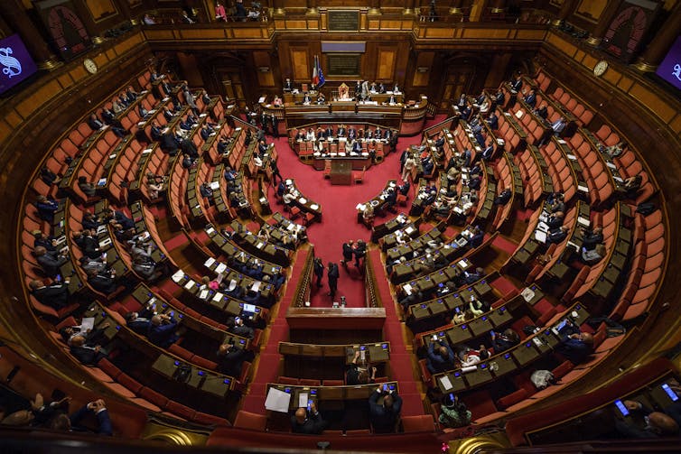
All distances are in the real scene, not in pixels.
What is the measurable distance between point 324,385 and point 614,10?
14.5m

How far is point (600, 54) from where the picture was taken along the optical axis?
966 cm

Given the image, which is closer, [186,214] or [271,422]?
[271,422]

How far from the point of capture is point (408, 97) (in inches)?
620

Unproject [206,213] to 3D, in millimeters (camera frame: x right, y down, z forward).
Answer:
(-4187, -423, 8969)

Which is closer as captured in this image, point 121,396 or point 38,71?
point 121,396

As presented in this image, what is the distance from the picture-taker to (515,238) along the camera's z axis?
27.3ft

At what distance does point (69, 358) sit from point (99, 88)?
9.62m

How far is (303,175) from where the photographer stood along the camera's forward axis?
42.5 feet

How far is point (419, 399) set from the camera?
5.27 metres

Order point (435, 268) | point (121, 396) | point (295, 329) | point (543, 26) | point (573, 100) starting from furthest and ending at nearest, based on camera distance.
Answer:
point (543, 26) > point (573, 100) > point (435, 268) > point (295, 329) > point (121, 396)

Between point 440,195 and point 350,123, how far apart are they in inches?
273

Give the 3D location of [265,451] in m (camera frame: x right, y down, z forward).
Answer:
(-0.41, 1.22, 1.56)

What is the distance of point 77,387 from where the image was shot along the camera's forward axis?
3.74m

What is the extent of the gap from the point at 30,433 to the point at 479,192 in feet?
35.2

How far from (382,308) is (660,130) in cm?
826

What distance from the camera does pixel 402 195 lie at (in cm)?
1127

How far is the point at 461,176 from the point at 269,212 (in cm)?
720

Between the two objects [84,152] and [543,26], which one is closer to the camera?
[84,152]

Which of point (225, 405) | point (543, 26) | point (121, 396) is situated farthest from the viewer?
point (543, 26)

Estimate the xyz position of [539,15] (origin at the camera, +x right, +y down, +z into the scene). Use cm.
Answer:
(917, -973, 1323)

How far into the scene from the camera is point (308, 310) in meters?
6.16

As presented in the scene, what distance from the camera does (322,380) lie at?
5.78 meters
